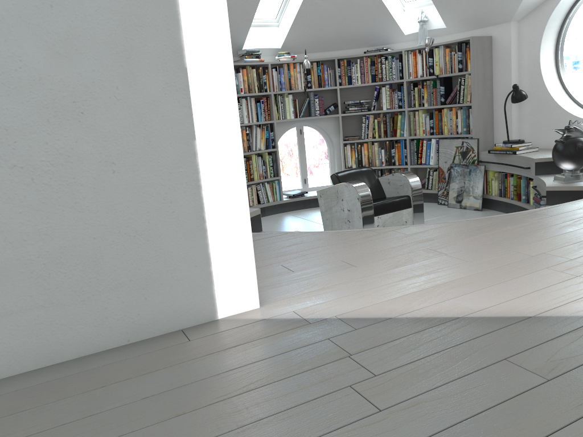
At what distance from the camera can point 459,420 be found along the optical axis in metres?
1.11

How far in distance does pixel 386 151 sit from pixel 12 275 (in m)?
6.03

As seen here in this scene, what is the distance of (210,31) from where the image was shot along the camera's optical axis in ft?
5.41

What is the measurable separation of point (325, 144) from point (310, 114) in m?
27.7

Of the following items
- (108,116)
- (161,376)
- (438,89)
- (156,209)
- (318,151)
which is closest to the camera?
(161,376)

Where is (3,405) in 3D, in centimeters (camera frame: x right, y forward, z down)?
(-77, 134, 54)

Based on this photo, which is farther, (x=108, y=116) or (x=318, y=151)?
(x=318, y=151)

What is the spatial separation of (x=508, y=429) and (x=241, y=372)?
2.25 ft

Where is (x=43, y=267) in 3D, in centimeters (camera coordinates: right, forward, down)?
(-74, 151, 19)

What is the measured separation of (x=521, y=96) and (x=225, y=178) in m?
4.92

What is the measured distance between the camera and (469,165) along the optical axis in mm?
6173

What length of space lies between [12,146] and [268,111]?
556cm

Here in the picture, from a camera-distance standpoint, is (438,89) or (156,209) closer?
(156,209)

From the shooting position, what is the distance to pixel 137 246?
163 cm

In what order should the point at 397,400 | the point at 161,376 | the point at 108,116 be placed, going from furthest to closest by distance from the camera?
the point at 108,116, the point at 161,376, the point at 397,400

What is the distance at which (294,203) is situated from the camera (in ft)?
23.3

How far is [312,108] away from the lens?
22.9 ft

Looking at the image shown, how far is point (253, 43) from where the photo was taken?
6782 millimetres

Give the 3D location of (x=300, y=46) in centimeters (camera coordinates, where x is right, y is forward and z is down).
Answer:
(12, 702, -218)

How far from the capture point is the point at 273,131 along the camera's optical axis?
690 cm

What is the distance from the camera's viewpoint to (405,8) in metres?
6.67

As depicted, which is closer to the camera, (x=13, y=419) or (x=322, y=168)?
(x=13, y=419)

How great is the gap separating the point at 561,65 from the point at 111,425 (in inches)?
917
